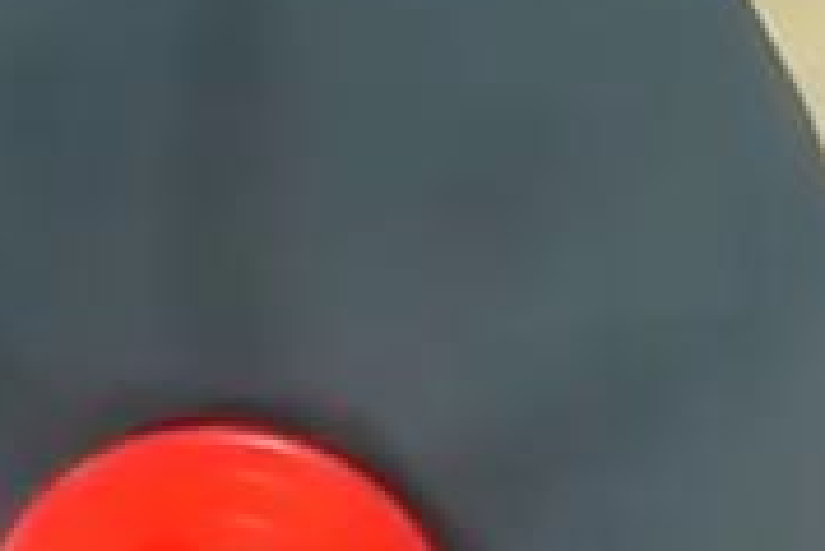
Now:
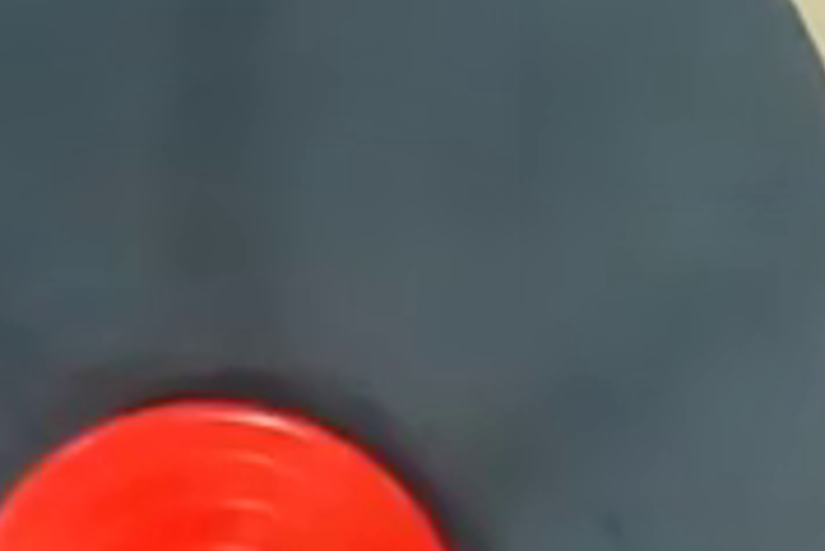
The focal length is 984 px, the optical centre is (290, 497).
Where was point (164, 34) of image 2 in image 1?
[173, 78]
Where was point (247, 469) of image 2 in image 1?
[250, 489]
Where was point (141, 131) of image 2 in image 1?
[151, 171]
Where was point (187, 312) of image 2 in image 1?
[194, 343]
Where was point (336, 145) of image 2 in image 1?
[336, 185]
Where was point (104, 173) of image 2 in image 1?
[115, 210]
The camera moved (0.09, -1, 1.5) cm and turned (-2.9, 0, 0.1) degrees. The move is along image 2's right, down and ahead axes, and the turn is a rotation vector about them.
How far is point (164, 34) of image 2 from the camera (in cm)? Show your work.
In image 1: (173, 78)
Lens distortion: too large to triangulate
Estimated depth ≈ 34.0 cm
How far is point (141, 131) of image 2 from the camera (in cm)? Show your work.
In image 1: (151, 171)
Lens distortion: too large to triangulate
Estimated depth ≈ 33.7 cm
